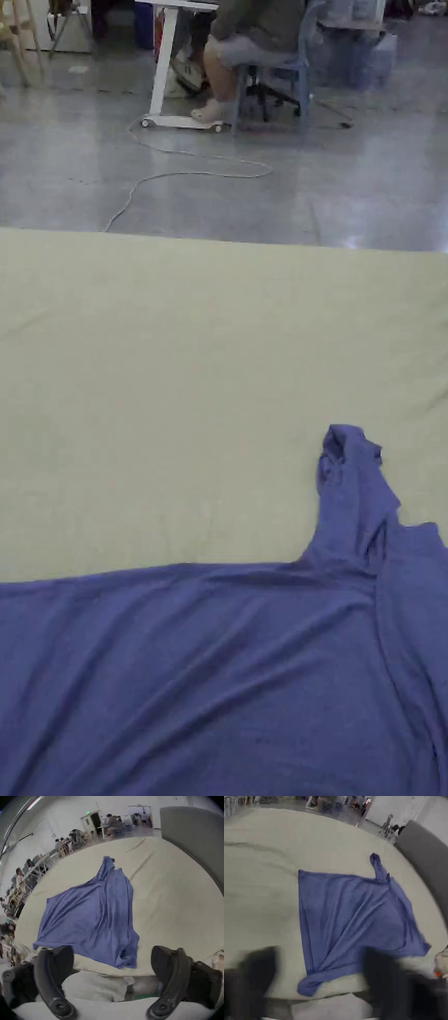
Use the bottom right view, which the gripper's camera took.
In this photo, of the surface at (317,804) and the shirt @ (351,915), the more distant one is the surface at (317,804).
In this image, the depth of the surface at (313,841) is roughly 54.1 centimetres.
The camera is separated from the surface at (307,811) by 261.5 centimetres.
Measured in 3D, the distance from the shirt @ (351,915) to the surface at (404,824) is 864.9 centimetres.
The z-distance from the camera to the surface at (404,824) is 515.7 centimetres.
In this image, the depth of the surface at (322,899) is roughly 35.3 centimetres.
